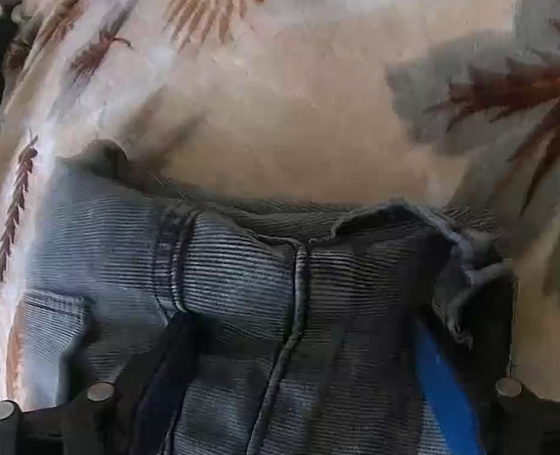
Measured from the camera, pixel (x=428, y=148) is 121 mm away.
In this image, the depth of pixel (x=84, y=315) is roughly 130 mm.
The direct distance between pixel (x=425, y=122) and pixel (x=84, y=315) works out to 151 mm.
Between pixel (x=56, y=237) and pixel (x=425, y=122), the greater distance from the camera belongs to pixel (x=56, y=237).
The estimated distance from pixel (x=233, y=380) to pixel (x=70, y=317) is 79 mm.
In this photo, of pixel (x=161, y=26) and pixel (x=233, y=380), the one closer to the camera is pixel (x=233, y=380).
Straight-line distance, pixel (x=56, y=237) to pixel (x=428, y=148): 161 mm.
